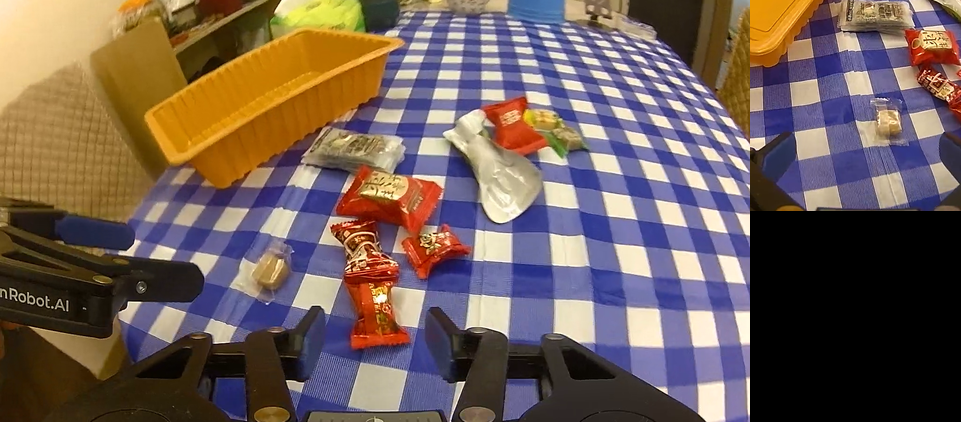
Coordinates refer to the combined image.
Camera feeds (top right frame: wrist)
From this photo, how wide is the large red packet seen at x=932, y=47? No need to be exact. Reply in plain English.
My estimate is 36 mm.
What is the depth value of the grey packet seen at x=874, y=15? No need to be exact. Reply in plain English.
The depth is 300 mm.
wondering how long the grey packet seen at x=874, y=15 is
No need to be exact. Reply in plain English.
I'd put the grey packet seen at x=874, y=15 at 85 mm.
